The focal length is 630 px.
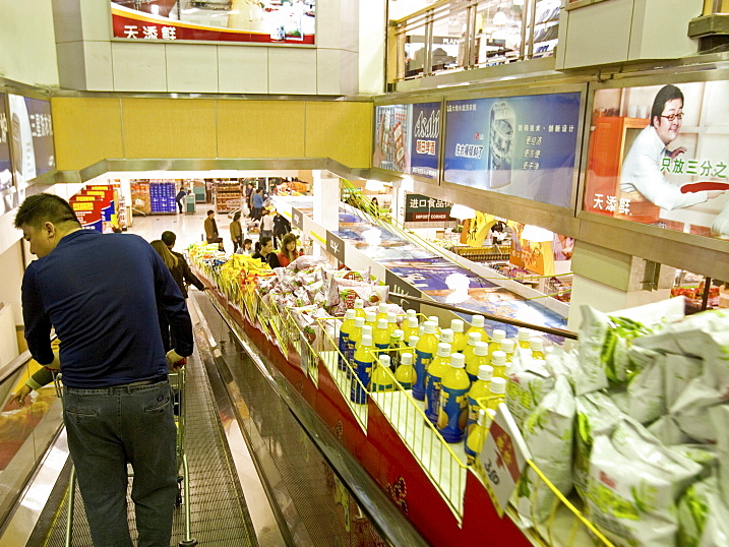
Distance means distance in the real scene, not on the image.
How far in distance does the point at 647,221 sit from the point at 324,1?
6.57 metres

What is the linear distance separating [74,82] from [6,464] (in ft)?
19.8

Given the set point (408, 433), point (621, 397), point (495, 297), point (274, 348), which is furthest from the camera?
point (495, 297)

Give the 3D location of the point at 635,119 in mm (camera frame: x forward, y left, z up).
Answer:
(4289, -1784, 1012)

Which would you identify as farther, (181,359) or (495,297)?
(495,297)

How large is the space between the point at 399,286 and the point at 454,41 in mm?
2985

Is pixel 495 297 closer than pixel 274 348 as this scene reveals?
No

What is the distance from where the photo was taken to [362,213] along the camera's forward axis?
12.4m

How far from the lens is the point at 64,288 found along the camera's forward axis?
249cm

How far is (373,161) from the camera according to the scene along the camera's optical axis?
9.63 metres

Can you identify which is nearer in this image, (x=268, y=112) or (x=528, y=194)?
(x=528, y=194)

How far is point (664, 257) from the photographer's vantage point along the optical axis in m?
4.16

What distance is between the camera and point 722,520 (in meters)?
1.23

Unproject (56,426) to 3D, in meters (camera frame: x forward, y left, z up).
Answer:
(4.62, 2.35, -1.17)

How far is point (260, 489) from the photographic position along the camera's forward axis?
3.74 m

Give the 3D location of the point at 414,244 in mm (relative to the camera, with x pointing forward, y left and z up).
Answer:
(10552, -821, 477)

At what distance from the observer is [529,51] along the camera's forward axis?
19.6ft

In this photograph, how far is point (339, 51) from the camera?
9350mm

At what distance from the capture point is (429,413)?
2779mm

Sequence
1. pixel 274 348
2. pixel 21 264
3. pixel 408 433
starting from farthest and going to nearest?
pixel 21 264 → pixel 274 348 → pixel 408 433

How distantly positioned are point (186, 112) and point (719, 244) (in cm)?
720

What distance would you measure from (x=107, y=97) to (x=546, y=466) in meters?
8.53

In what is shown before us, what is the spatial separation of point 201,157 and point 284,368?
16.1 ft
